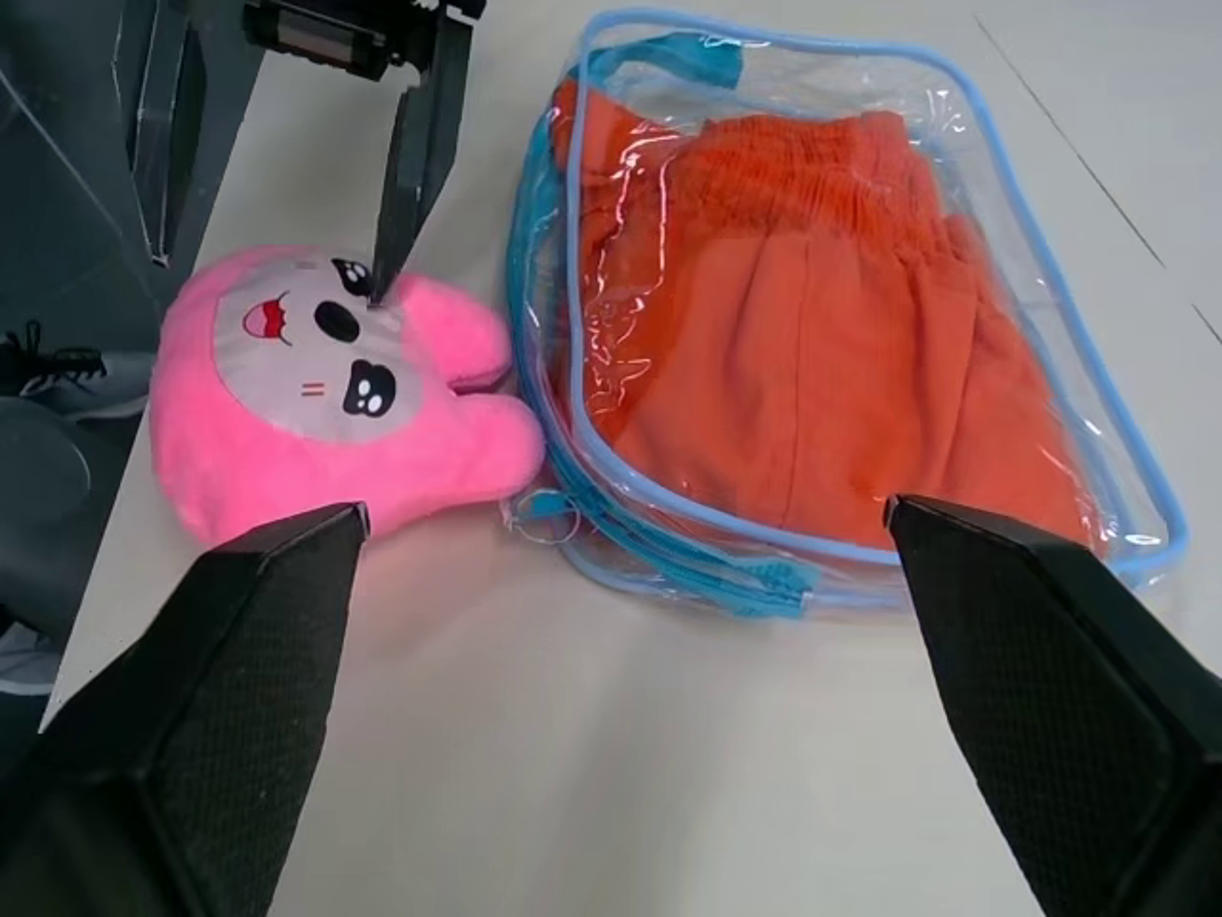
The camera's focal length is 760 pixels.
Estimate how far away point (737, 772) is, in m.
0.196
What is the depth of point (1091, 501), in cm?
22.8
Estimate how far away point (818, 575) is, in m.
0.191
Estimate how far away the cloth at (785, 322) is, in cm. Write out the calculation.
Real size ≈ 14.7 cm
Edges: (583, 307), (1025, 340)
Apparent size = √((1025 - 583)² + (340 - 307)²) = 443 px
Distance from the camera = focal length × real size / apparent size = 760 × 14.7 / 443 = 25.2 cm
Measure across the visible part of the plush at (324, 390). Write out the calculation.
Real size ≈ 9.0 cm
Edges: (150, 402), (497, 379)
Apparent size = √((497 - 150)² + (402 - 379)²) = 348 px
